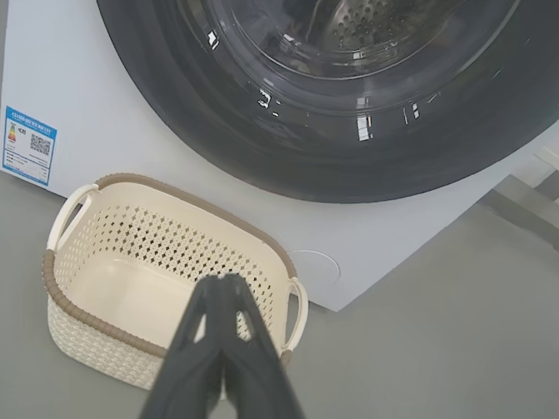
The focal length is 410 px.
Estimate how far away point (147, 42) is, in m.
0.383
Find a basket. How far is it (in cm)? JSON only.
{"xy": [146, 239], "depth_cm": 55.7}
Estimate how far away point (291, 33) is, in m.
0.409
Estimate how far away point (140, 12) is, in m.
0.367
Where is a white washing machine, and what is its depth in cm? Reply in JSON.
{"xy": [323, 70], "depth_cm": 42.5}
